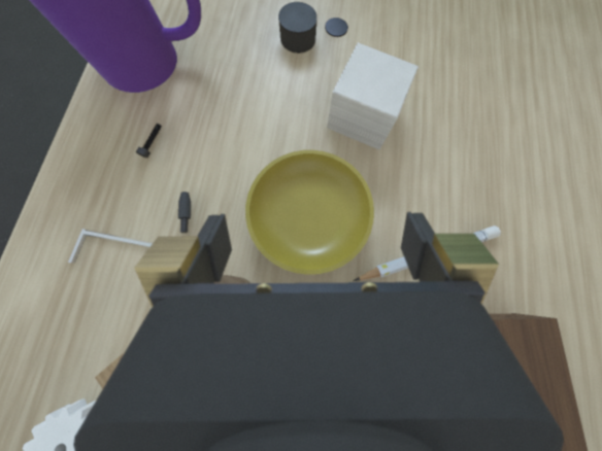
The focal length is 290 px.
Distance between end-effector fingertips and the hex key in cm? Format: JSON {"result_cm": 16.7}
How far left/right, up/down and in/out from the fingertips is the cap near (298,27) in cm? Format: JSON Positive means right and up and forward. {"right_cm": -1.4, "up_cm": 8.7, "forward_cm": 17.4}
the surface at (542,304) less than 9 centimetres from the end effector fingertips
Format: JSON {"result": false}
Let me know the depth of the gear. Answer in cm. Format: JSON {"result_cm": 16.6}
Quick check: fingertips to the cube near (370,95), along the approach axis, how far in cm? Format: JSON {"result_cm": 9.7}
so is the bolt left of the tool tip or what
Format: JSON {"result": true}
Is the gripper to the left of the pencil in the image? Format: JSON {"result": true}
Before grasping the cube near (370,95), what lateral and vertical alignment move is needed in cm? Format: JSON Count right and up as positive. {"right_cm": 3.8, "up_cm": 4.6}
